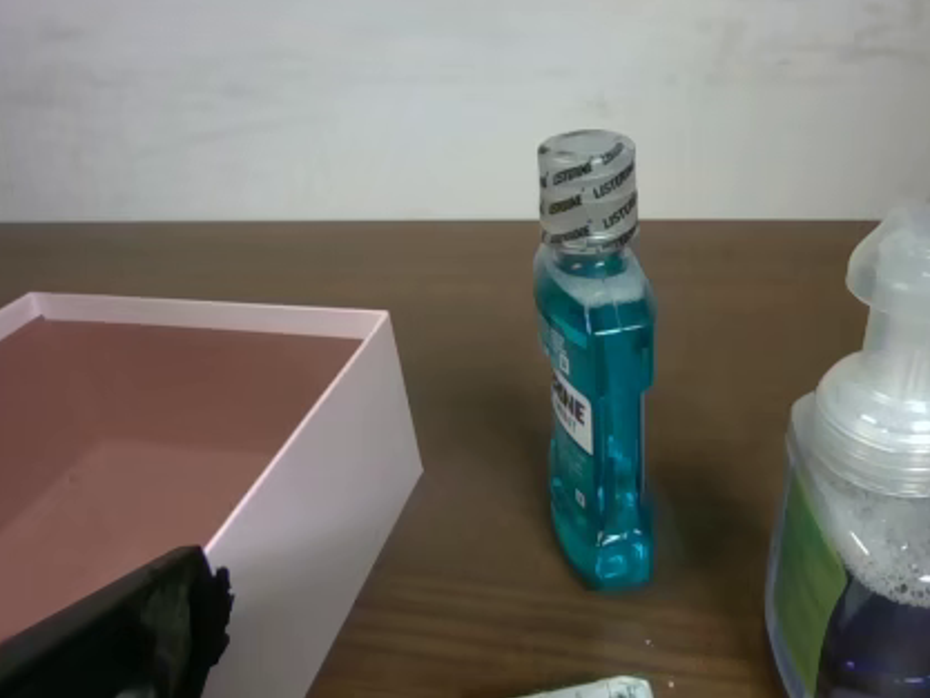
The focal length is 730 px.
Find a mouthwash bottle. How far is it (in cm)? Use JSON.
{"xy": [592, 282], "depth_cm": 23.1}
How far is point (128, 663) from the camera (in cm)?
7.7
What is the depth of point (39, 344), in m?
0.35
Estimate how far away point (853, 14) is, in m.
0.52
